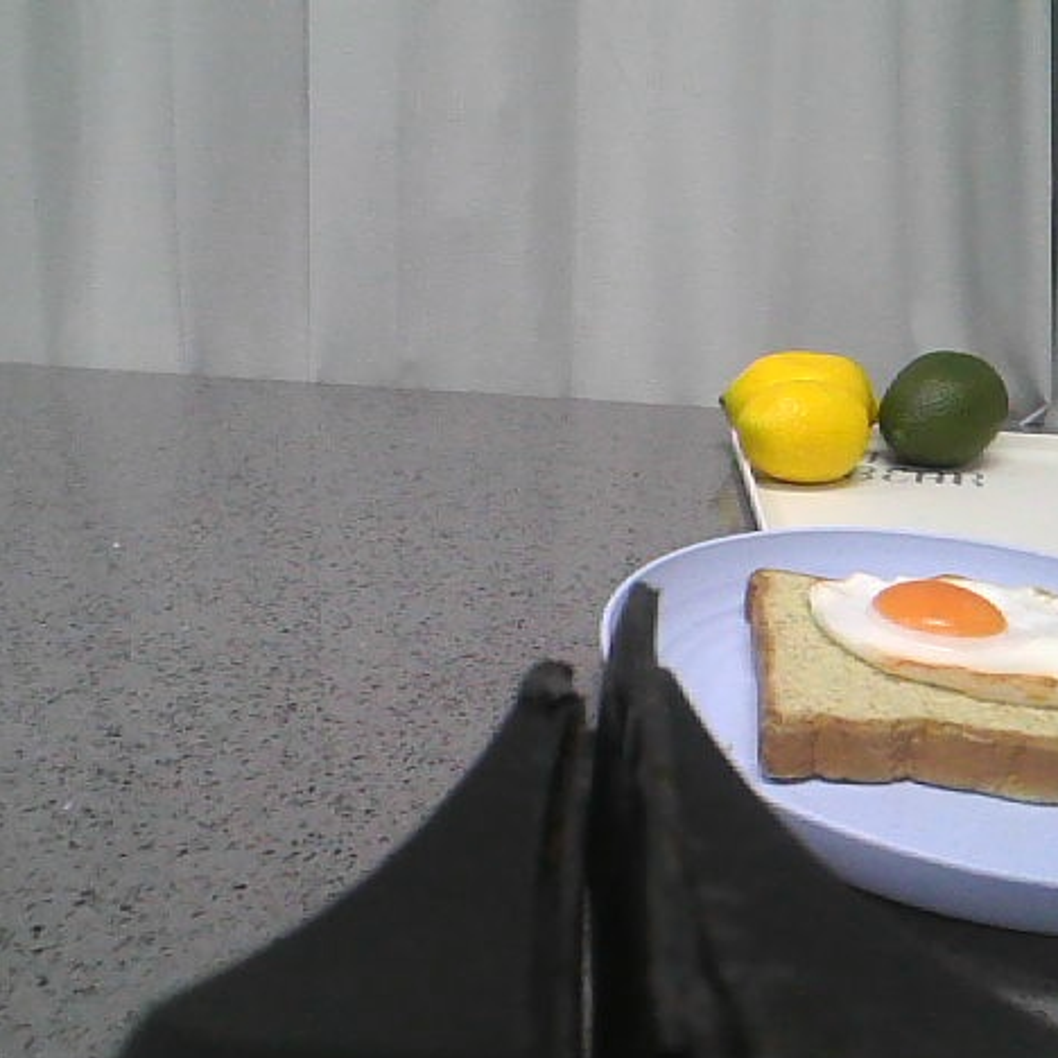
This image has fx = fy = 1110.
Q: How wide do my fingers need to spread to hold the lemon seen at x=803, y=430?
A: about 7.0 cm
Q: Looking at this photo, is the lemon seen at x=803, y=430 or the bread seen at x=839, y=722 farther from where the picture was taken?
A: the lemon
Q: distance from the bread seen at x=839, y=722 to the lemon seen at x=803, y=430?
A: about 29.4 cm
